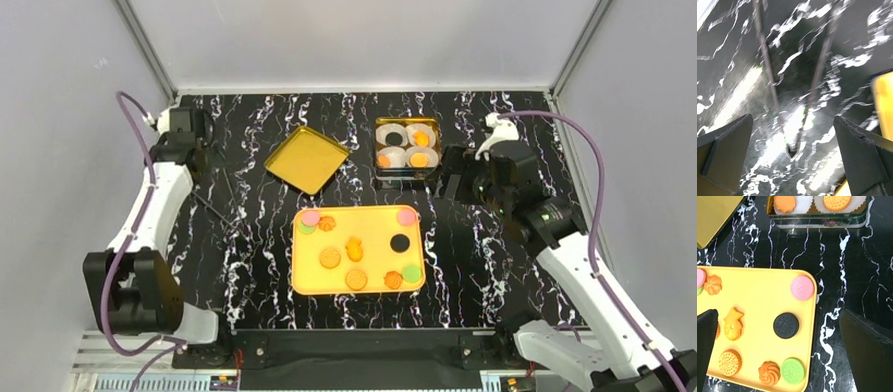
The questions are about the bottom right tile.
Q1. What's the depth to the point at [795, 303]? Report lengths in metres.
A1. About 0.393 metres

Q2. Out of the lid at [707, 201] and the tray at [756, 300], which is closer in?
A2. The tray

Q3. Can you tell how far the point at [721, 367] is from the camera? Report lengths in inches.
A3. About 16.3 inches

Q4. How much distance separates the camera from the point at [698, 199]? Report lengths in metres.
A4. About 0.491 metres

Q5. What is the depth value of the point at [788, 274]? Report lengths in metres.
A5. About 0.401 metres

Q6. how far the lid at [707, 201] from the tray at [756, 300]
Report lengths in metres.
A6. About 0.271 metres

